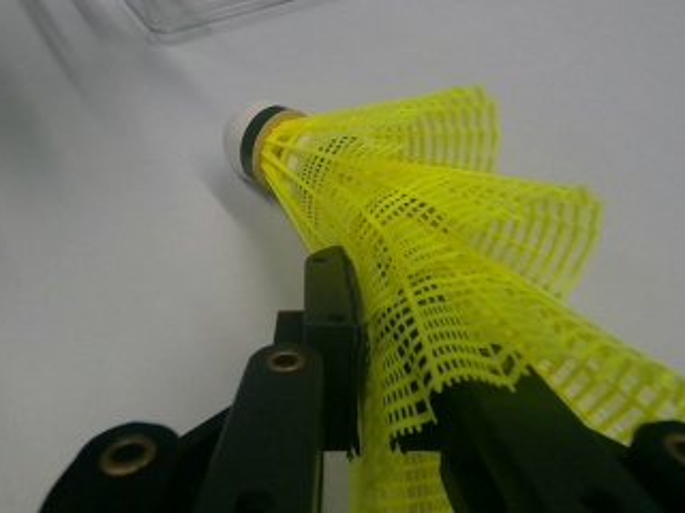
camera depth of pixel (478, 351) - 7.0cm
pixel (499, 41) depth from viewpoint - 23.0cm
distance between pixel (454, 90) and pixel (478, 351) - 15.8cm
